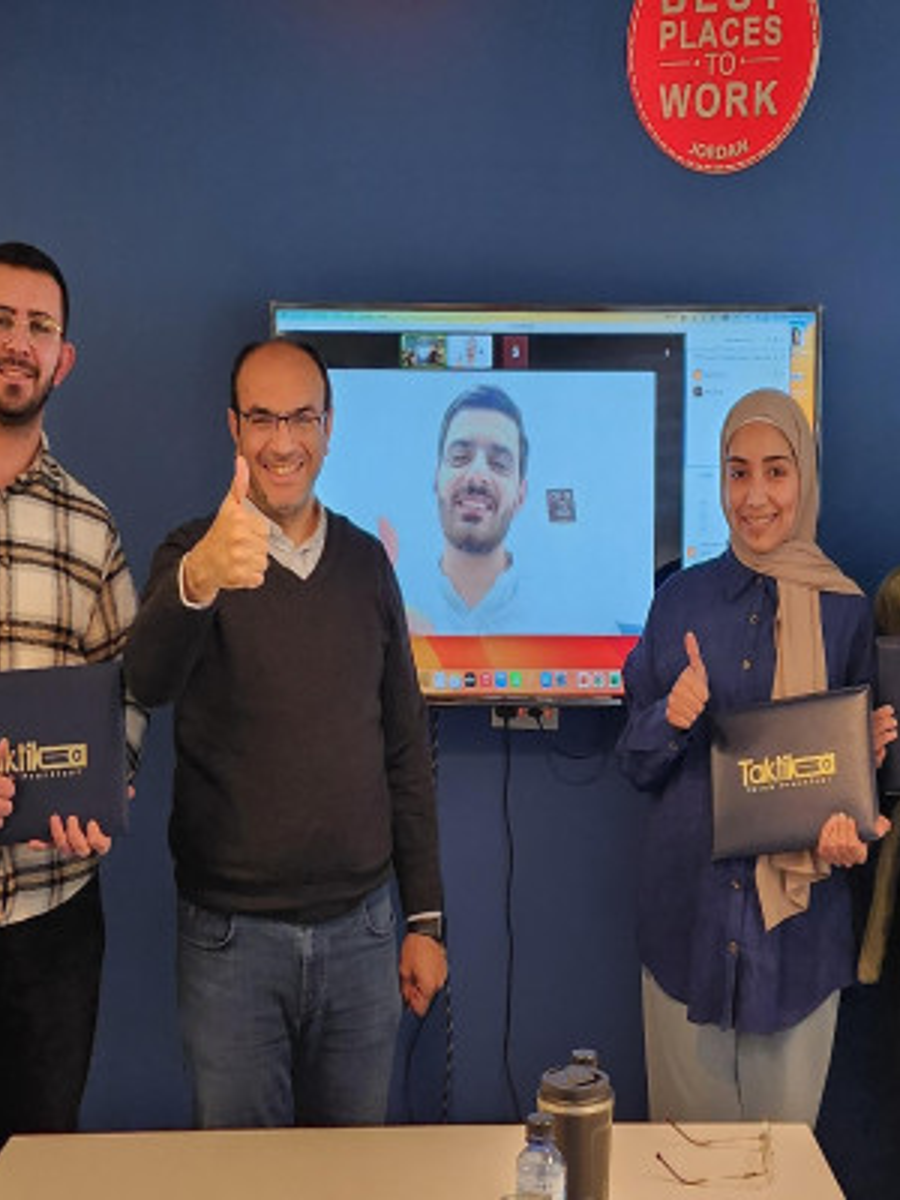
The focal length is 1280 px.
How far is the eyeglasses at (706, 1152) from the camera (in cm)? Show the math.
Opposite edges: (654, 1156), (774, 1156)
Real size ~ 15.0 cm
Size in pixels = 774 - 654 = 120 px
Depth = focal length * real size / size in pixels = 1280 * 15.0 / 120 = 160.0 cm
